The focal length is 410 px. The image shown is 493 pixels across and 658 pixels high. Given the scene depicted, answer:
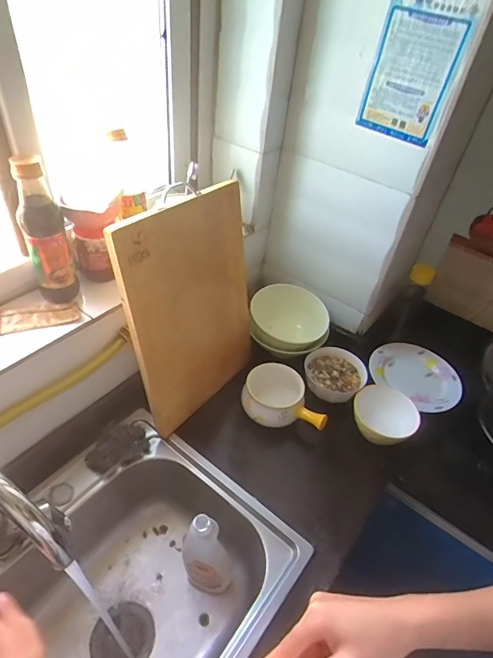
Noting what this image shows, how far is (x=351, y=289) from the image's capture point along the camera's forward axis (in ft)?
3.372

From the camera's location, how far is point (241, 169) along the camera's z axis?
971 mm

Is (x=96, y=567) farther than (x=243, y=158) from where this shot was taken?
No

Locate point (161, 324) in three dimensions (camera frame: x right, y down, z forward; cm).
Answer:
(-14.7, -0.8, 71.3)

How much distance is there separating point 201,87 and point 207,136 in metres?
0.100

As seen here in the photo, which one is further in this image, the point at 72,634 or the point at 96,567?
the point at 96,567

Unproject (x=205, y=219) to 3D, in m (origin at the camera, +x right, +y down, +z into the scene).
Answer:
(-0.075, -0.197, 0.734)

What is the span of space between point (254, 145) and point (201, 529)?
78.1 centimetres

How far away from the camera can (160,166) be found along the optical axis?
916mm

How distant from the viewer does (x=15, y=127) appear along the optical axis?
58.3 centimetres

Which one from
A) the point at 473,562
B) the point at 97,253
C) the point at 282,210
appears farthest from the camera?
the point at 282,210

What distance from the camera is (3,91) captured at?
0.552 metres

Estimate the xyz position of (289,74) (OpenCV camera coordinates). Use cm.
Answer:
(8.7, -51.2, 82.1)

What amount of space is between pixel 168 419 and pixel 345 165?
679 mm

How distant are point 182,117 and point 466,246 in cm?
80.2

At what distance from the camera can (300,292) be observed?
1060 mm

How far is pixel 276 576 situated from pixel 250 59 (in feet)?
3.280

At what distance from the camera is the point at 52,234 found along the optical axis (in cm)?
64.0

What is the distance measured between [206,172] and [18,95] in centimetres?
47.8

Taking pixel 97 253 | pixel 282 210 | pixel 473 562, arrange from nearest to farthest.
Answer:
pixel 97 253
pixel 473 562
pixel 282 210

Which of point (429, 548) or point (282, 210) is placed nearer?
point (429, 548)

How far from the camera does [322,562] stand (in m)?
0.708

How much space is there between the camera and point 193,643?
750mm
